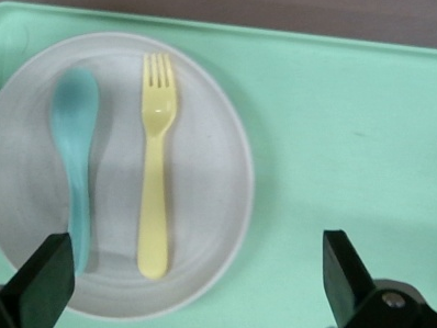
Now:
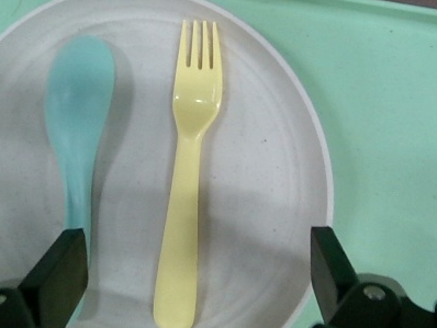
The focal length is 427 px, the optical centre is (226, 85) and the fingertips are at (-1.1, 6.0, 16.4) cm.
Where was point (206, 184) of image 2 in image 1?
[169, 170]
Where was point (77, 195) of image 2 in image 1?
[78, 184]
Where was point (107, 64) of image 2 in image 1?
[92, 88]
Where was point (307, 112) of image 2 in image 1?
[233, 115]
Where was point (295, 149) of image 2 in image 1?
[230, 141]
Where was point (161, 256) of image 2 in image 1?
[140, 224]
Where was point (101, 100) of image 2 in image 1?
[90, 114]
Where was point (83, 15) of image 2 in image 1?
[74, 53]
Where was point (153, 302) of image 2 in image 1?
[137, 257]
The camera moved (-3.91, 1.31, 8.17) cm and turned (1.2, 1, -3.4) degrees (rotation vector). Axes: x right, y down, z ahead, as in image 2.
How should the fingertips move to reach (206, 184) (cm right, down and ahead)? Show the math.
Match in image 1: (169, 170)
Lens distortion: small
With the camera's turn undone = (169, 170) rotated by (-1.2, -1, 3.4) degrees = (156, 176)
Shift in x = 156 - 206 = -50 px
Pixels from centre = 156 - 226 = -70 px
Depth = (focal length * move right - pixels from centre * move ahead) / shift = (427 * (-3.91) - (-70) * 8.17) / (-50) = (-1669.57 - (-571.9)) / (-50) = -1097.67 / (-50) = 22.0 cm
Right of the camera = (x - centre x) * depth / focal length = (206 - 226) * 22.0 / 427 = -1.0 cm
Down from the camera = (y - centre y) * depth / focal length = (184 - 85) * 22.0 / 427 = 5.1 cm
From the fingertips = (right, down, depth) - fingertips = (-1.0, 5.1, 22.0) - (-1.1, 6.0, 16.4) = (0.1, -0.9, 5.6) cm
Would the fingertips close on that exact spot? no
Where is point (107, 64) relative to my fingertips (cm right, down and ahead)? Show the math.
Match in image 1: (92, 88)
Lens distortion: small
With the camera's turn undone = (92, 88) rotated by (-1.2, -1, 3.4) degrees = (84, 89)
Shift in y = 89 - 64 = 25 px
Pixels from centre = 89 - 85 = 4 px
Depth = (focal length * move down - pixels from centre * move ahead) / shift = (427 * 1.31 - 4 * 8.17) / 25 = (559.37 - 32.68) / 25 = 526.69 / 25 = 21.1 cm
Right of the camera = (x - centre x) * depth / focal length = (107 - 226) * 21.1 / 427 = -5.9 cm
Down from the camera = (y - centre y) * depth / focal length = (64 - 85) * 21.1 / 427 = -1.0 cm
From the fingertips = (right, down, depth) - fingertips = (-5.9, -1.0, 21.1) - (-1.1, 6.0, 16.4) = (-4.8, -7.0, 4.7) cm
Would the fingertips close on that exact spot? no
